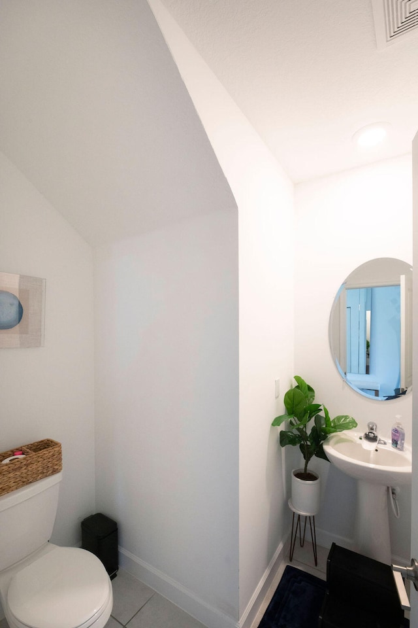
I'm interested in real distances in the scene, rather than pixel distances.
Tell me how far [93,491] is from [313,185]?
261 cm

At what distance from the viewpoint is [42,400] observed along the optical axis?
1.74m

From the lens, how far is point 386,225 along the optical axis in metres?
1.85

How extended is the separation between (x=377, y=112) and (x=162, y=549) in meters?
2.57

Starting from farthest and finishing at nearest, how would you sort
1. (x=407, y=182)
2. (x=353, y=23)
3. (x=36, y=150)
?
(x=407, y=182) → (x=36, y=150) → (x=353, y=23)

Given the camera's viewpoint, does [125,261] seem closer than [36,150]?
No

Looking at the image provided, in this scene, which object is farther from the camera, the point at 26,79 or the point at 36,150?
the point at 36,150

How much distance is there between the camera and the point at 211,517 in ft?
4.80

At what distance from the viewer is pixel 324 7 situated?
99 centimetres

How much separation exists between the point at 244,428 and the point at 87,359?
1.16 metres

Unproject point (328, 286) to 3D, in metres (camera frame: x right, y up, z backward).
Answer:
(0.83, 0.19, -2.05)

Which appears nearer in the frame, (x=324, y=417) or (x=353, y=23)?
(x=353, y=23)

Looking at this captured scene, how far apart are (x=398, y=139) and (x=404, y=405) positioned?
154cm

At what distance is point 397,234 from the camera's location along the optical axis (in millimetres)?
1820

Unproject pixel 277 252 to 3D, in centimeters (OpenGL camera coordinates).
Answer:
(43, 39, -187)

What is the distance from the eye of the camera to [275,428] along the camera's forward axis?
1.84m

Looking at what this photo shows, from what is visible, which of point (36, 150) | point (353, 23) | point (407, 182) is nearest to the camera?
point (353, 23)

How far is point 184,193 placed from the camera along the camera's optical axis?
4.63 ft

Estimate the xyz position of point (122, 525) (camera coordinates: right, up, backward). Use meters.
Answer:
(-0.54, -1.33, -1.86)

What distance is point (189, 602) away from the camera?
1.54 m

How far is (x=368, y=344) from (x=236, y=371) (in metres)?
1.04

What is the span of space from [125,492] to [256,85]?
231 centimetres

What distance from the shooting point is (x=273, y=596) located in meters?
1.64
